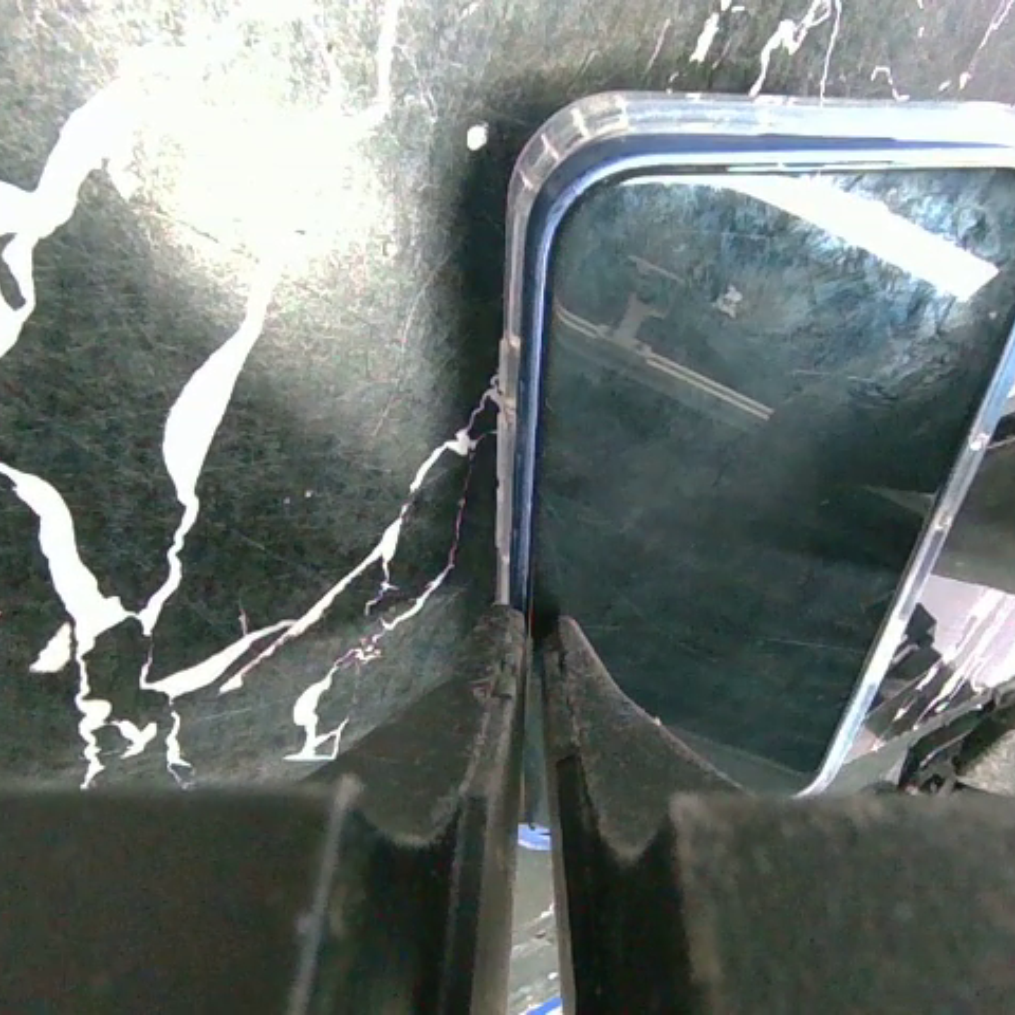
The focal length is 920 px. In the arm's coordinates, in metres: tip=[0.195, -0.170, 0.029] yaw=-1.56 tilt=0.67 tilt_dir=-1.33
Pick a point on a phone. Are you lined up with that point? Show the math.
Phone: pixel (787, 259)
Where the gripper would land if lowered straight down: (476, 571)
Error right in the image ≈ 0.033 m
Error up in the image ≈ 0.060 m
Image right, in the arm's axes = (cos(yaw), sin(yaw)) = (cos(-1.56), sin(-1.56)) = (0.011, -1.000)
Image up, in the arm's axes = (-sin(yaw), cos(yaw)) = (1.000, 0.011)
Move = error right · image right + error up · image up = 0.033 · (0.011, -1.000) + 0.060 · (1.000, 0.011) = (0.060, -0.032) m
New position = tip + move = (0.195, -0.170) + (0.060, -0.032) = (0.255, -0.202) m
Distance to move = √(0.060² + (-0.032)²) = 0.068 m
Lined up (within 0.02 m)? 0.068 ≥ 0.02, so no
